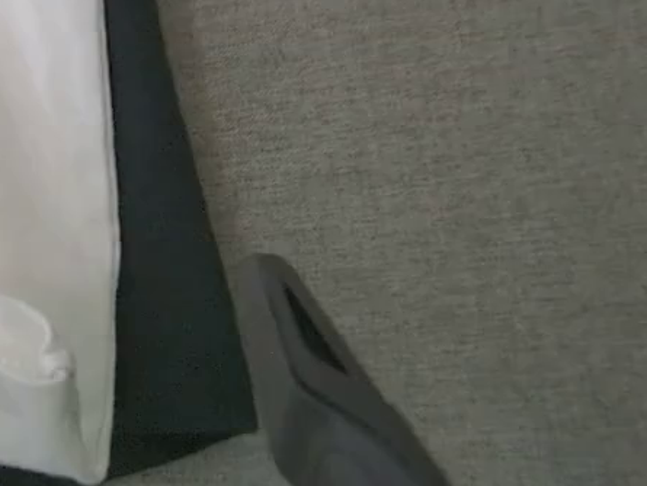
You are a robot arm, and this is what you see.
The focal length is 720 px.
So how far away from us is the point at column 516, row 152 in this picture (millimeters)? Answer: 178 mm
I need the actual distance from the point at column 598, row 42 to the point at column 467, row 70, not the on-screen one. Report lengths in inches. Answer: 1.1 in
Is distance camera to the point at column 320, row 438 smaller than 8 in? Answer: yes
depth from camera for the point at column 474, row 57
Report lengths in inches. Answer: 7.3 in
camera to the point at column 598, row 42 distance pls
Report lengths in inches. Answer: 7.3 in
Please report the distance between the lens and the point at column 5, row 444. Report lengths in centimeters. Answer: 12.8 cm
